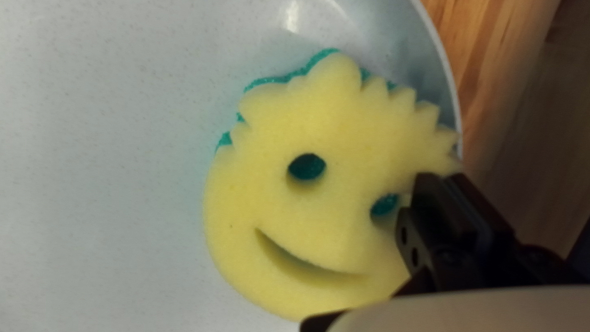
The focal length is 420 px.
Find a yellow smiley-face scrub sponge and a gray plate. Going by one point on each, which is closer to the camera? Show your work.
Yellow smiley-face scrub sponge: pixel (332, 142), depth ≈ 14.7 cm
Gray plate: pixel (68, 309), depth ≈ 20.5 cm
Depths: 14.7 < 20.5
Closer: yellow smiley-face scrub sponge
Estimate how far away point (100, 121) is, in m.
0.165
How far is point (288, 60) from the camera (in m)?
0.169
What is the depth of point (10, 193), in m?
0.172
